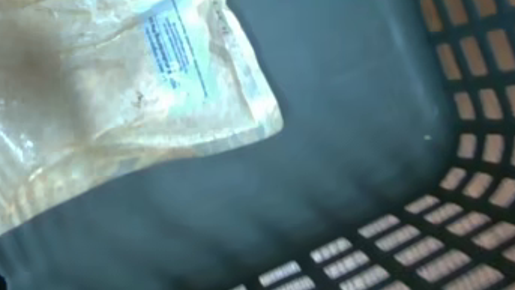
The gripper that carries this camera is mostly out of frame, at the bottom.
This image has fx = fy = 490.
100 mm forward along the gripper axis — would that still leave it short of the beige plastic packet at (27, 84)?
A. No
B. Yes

B

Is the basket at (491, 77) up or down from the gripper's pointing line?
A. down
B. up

A

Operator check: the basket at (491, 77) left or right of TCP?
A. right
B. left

A

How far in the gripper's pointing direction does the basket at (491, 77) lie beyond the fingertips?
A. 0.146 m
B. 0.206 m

B

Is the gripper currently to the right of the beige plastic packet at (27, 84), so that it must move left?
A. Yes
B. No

A

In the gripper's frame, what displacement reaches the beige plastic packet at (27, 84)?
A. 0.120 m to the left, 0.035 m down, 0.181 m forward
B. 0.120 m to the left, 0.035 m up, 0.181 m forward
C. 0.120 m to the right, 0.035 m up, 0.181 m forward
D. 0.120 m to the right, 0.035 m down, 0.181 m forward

A

